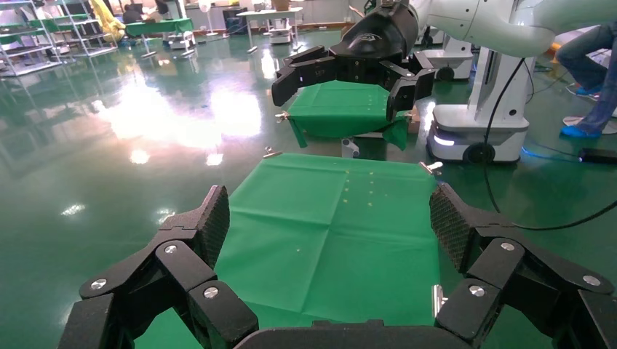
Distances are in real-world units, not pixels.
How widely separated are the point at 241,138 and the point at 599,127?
2.864 m

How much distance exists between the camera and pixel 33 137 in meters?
2.916

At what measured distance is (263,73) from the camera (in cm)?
456.1

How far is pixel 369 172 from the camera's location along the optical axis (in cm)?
101.8

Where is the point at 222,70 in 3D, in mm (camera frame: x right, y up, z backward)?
(-1293, 1600, -4692)

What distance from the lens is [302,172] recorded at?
3.341ft

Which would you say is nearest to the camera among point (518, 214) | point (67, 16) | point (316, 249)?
point (316, 249)

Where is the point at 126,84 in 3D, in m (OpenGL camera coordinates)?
(-2.440, 1.251, -4.188)

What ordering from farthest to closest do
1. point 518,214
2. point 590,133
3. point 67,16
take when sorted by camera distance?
point 67,16 → point 590,133 → point 518,214

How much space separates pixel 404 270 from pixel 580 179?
6.735ft

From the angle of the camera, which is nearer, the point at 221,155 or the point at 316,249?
the point at 316,249

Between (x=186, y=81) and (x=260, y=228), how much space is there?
405.2cm

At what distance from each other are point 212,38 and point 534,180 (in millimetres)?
6499

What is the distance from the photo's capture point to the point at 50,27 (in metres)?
5.313

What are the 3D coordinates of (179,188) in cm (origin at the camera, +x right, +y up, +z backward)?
(-92.6, -7.4, -225.2)

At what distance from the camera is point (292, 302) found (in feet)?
2.047

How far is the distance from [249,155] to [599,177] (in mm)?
2464

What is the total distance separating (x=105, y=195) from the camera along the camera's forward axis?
2.194 metres

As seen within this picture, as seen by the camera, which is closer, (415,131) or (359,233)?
(359,233)

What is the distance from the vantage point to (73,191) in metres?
2.229

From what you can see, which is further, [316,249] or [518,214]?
[518,214]

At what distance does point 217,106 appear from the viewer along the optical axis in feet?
11.555

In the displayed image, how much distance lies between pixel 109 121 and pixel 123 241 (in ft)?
6.430
